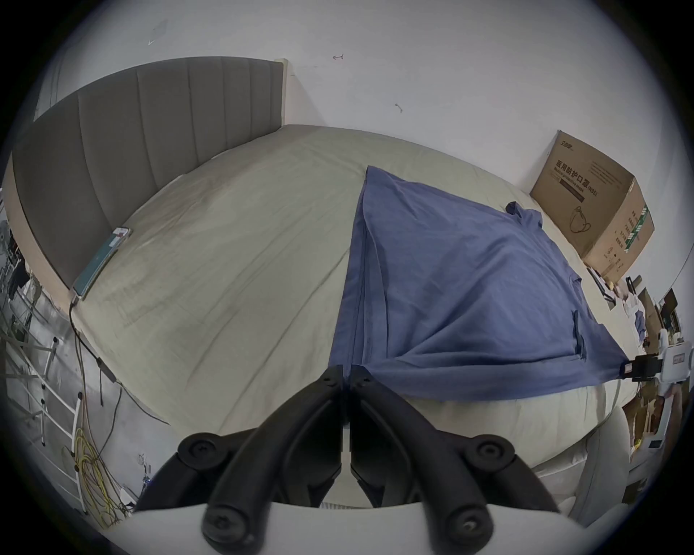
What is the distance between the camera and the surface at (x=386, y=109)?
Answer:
0.770 meters
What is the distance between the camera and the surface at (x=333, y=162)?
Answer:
0.475 meters
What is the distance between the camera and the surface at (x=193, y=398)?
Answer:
0.124 meters
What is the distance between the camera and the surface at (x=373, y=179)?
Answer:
0.405 meters
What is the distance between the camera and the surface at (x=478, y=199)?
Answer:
0.491 meters
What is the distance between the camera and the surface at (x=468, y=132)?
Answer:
0.750 meters
